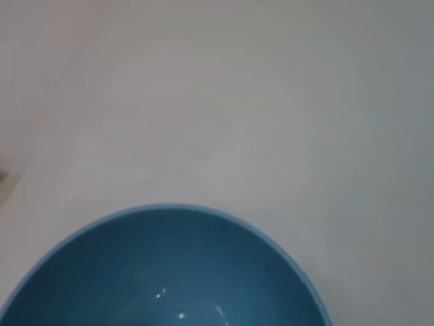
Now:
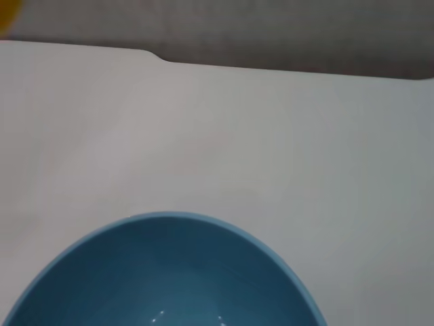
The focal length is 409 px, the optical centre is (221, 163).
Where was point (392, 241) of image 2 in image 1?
[296, 149]
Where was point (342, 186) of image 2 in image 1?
[249, 93]
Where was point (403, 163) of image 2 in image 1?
[313, 63]
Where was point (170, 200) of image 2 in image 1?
[56, 120]
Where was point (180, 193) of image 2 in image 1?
[68, 110]
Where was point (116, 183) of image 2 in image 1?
out of view
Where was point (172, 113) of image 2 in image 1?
[59, 15]
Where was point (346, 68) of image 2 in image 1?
out of view
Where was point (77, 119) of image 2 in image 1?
out of view
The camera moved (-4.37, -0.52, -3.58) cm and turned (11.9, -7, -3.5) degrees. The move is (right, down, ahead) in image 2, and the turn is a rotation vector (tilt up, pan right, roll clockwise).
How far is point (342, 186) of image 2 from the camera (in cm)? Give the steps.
In image 1: (249, 93)
Lens distortion: small
With the camera's turn undone = (249, 93) rotated by (-11.9, 7, 3.5) degrees = (301, 182)
Shift in x = 301 - 342 = -41 px
Pixels from centre = 301 - 221 = 80 px
Depth = (focal length · move right - pixels from centre · move ahead) / shift = (409 · (-4.37) - 80 · (-3.58)) / (-41) = (-1787.33 - (-286.4)) / (-41) = -1500.93 / (-41) = 36.6 cm
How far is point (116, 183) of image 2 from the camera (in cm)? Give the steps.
In image 1: out of view, so can't triangulate
Depth ≈ 41.6 cm
